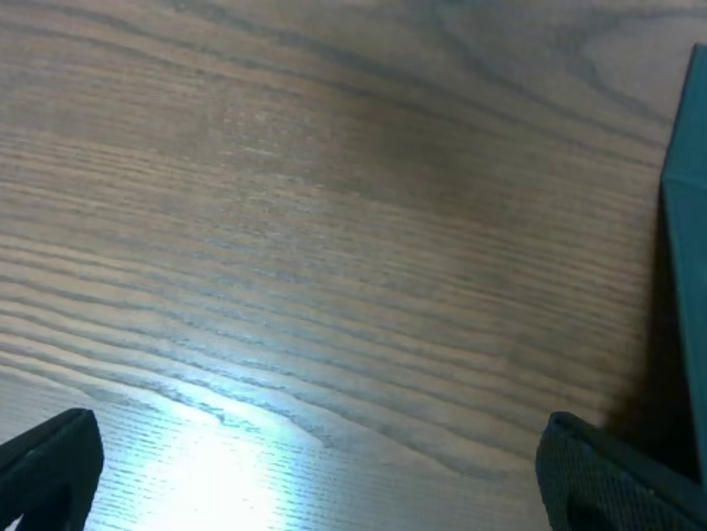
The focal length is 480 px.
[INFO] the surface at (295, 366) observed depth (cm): 26.9
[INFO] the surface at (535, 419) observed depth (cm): 27.8
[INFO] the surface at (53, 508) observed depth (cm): 7.8
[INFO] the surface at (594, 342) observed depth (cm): 28.1
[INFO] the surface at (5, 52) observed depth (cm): 26.0
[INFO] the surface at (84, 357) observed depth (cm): 26.1
